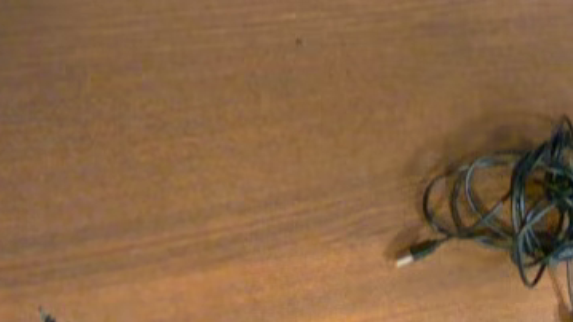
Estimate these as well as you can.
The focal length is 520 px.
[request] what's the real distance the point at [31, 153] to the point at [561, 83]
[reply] About 42.9 centimeters.
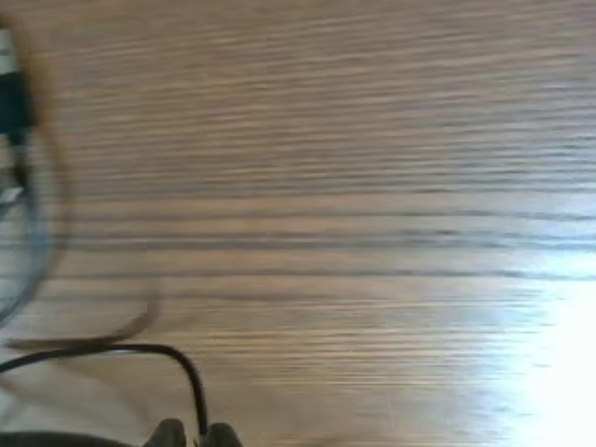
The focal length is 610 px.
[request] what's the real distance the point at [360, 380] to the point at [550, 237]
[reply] About 7.7 centimeters.
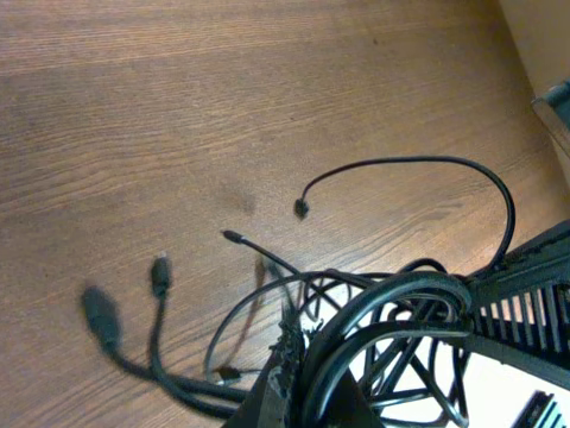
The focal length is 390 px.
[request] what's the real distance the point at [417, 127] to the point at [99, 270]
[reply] About 43.9 centimeters.
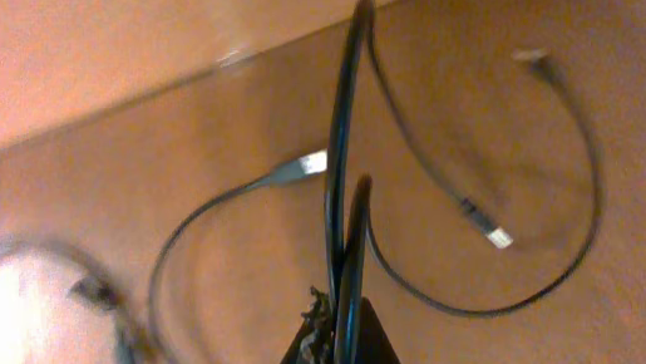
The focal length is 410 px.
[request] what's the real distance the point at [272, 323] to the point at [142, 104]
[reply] About 19.7 centimeters.
